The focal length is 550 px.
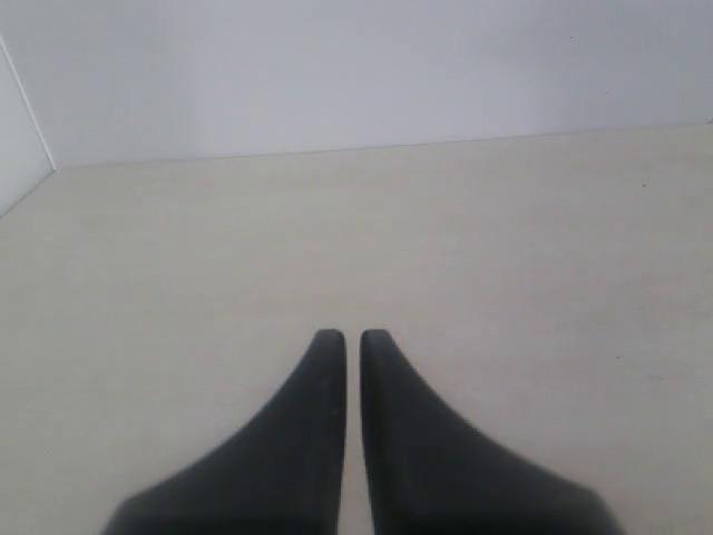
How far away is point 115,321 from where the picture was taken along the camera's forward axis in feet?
1.384

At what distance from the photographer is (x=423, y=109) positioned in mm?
636

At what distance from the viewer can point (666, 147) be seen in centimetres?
61.4

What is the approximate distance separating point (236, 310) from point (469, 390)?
185 millimetres

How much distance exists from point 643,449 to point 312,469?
290 millimetres

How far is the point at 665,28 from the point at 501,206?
0.269 m

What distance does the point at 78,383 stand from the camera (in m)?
0.369

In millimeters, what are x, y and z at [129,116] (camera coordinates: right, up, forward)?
(-261, 147, 643)

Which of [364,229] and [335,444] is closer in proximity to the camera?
[335,444]

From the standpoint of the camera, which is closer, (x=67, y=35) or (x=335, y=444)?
(x=335, y=444)

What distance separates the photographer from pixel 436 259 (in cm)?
46.3

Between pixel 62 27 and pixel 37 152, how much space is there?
0.504 feet

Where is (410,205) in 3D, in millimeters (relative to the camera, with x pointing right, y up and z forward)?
(56, 37, 543)

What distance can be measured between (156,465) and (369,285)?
0.198m

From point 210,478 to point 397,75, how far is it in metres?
0.592

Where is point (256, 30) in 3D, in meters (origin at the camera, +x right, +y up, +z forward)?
(-0.103, 0.224, 0.582)

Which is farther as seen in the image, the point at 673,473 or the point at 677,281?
the point at 677,281

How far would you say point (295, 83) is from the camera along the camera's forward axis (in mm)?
616

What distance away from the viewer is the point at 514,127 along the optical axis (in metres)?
0.651

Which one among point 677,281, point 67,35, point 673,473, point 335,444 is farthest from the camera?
point 67,35

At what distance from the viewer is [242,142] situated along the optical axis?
25.97 inches

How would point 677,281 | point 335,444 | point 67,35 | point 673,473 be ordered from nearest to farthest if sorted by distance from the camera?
point 335,444, point 673,473, point 677,281, point 67,35

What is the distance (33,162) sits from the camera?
0.649 metres
